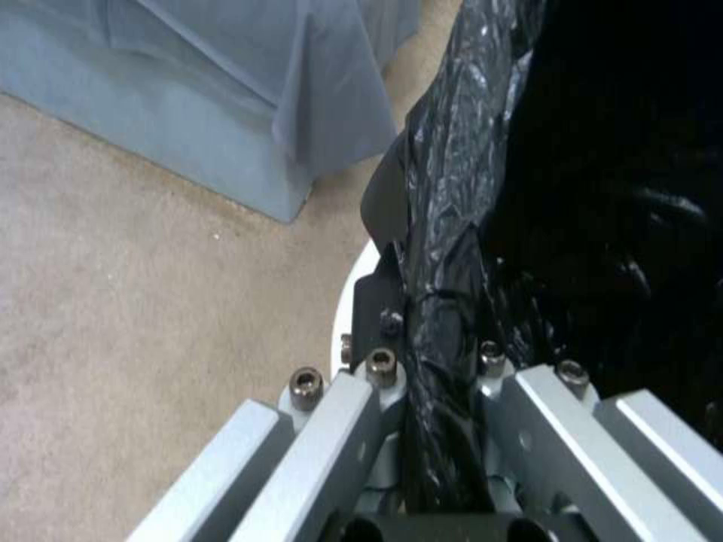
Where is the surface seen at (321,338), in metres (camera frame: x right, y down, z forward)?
(-0.051, 0.061, 0.488)

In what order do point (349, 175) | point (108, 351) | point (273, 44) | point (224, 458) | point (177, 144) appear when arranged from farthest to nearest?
point (349, 175)
point (177, 144)
point (108, 351)
point (273, 44)
point (224, 458)

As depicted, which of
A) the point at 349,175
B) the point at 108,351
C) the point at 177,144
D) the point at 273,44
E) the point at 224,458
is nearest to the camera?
the point at 224,458

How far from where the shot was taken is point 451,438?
9.6 centimetres

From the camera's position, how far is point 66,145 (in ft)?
1.924

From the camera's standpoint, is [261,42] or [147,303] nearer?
[261,42]

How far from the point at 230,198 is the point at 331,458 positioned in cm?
53.0

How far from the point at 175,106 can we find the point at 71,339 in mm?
253

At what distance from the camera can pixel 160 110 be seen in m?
0.491

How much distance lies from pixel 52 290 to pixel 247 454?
54.8cm

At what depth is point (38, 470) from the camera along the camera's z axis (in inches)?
15.19

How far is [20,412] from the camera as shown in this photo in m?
0.409

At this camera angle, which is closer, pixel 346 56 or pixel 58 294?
pixel 346 56

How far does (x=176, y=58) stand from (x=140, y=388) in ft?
0.950

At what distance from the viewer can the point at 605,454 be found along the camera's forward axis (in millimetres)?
73

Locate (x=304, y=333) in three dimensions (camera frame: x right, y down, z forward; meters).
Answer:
(-0.074, 0.057, 0.489)

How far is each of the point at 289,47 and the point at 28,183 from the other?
0.469 metres

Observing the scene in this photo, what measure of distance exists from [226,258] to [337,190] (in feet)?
0.636

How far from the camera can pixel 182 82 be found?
17.50 inches

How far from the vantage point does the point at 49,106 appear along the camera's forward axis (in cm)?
58.8

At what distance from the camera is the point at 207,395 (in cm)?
44.0

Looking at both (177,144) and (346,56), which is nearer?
(346,56)

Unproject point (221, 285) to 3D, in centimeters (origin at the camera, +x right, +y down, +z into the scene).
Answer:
(-19.1, 1.0, 50.7)
